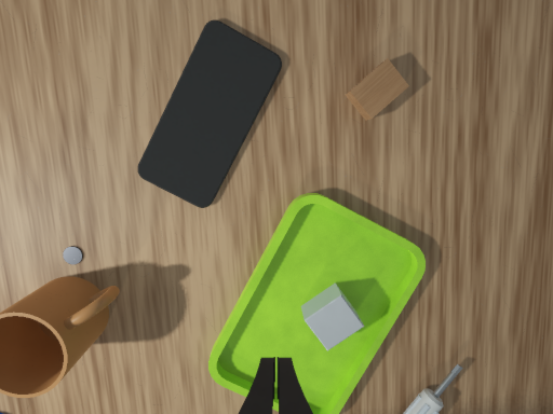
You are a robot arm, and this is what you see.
From this vantage point, how far off is the tray at (296, 276)? A rough figure will do. Tell me briefly.
Answer:
Roughly 37 centimetres.
Given 16 centimetres, is the coin at (72, 254) nearer the camera than that?
Answer:
no
Tell me the distance between the camera and the block at (331, 317). A rough figure will do. Tell me briefly.
Answer:
The camera is 34 centimetres from the block at (331, 317).
